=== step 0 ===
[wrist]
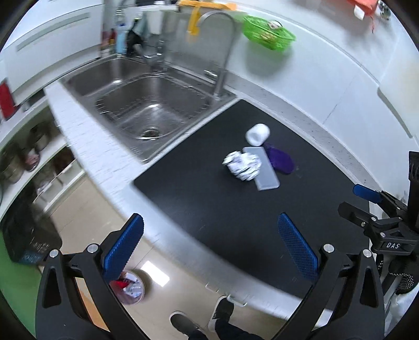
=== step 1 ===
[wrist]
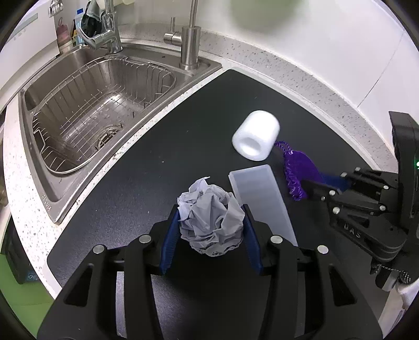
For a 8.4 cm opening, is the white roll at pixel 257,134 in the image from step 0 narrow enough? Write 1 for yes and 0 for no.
1
